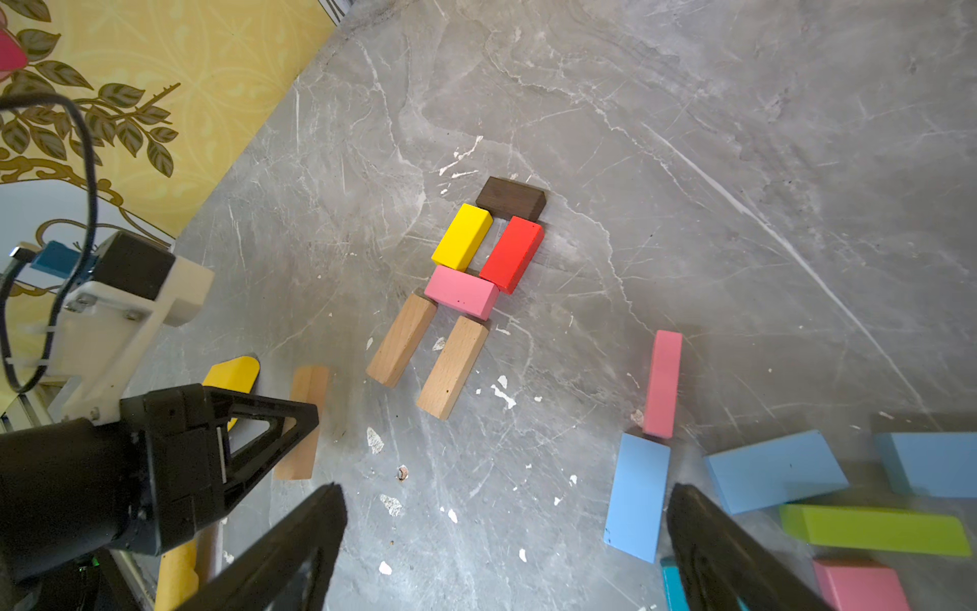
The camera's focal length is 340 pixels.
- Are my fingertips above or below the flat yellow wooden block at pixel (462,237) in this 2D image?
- The fingertips appear below the flat yellow wooden block at pixel (462,237) in the 2D image.
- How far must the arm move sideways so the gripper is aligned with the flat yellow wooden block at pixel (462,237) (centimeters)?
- 3.5cm left to line up with the flat yellow wooden block at pixel (462,237).
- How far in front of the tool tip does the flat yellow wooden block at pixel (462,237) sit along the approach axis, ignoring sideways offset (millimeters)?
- The flat yellow wooden block at pixel (462,237): 241mm.
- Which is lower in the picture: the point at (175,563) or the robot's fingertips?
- In the picture, the point at (175,563) appears lower than the robot's fingertips.
